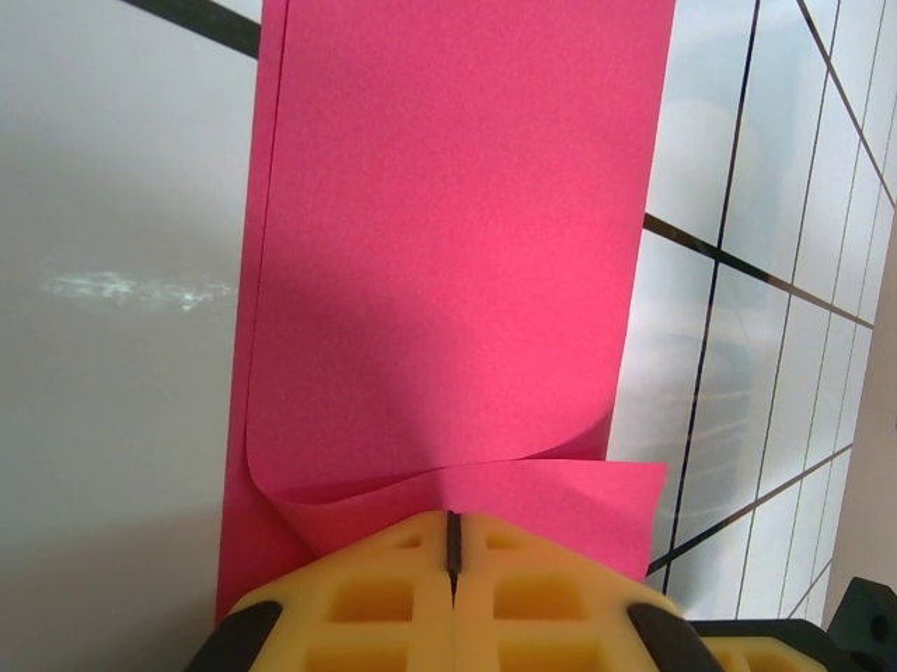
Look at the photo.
Calculate the gripper-frame translation, excluding approach, that aligns the gripper with the pink paper sheet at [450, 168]. (in inches) Roughly is fine. Just the number. Use signs: + is right and up.
Answer:
(0, 2)
